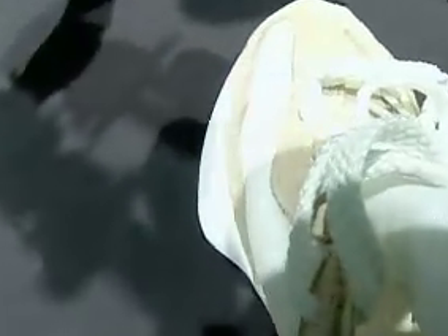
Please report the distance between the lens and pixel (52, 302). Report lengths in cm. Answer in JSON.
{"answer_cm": 24.4}
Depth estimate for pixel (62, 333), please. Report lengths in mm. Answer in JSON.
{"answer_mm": 232}
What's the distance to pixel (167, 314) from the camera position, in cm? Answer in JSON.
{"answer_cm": 21.6}
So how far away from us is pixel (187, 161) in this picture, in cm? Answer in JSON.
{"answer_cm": 25.6}
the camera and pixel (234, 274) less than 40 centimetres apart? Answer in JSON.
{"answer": true}
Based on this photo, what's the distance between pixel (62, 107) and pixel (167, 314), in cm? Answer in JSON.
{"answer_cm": 23.7}
